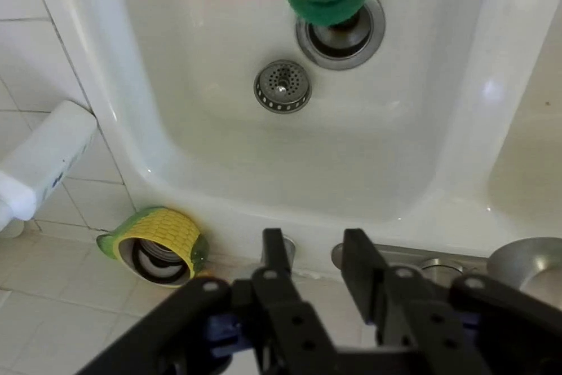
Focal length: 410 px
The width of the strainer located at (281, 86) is 77 millimetres.
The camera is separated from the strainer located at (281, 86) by 587 millimetres.
